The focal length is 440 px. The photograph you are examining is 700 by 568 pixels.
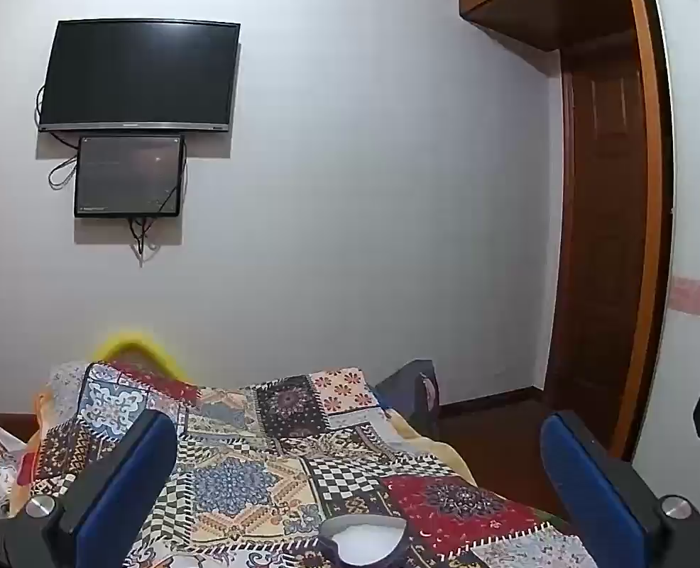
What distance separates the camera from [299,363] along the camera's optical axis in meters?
1.745

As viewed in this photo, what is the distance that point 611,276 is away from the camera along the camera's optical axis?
5.998 feet

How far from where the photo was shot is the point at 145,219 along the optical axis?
1443 mm

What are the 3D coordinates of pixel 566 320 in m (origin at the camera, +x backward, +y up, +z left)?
(-2.105, -0.188, -1.146)

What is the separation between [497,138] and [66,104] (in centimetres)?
189.7

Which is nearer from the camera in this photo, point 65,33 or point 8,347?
point 65,33

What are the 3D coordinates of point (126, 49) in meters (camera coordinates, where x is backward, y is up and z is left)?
(-1.248, 0.839, 0.803)

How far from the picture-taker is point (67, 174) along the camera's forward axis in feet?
4.273

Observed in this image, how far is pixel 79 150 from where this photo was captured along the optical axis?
125.0cm

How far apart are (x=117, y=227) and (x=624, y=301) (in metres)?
2.158

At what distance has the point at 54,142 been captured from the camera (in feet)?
4.138

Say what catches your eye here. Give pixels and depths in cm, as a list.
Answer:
- bed [245, 472]: 56.4 cm

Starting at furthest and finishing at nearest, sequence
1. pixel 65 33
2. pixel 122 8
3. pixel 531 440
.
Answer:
1. pixel 531 440
2. pixel 122 8
3. pixel 65 33

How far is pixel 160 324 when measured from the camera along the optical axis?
151.0cm

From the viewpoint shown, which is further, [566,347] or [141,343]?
[566,347]

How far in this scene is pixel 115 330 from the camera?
144.4cm

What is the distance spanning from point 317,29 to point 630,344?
1.959 m

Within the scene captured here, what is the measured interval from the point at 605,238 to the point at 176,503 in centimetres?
207.7
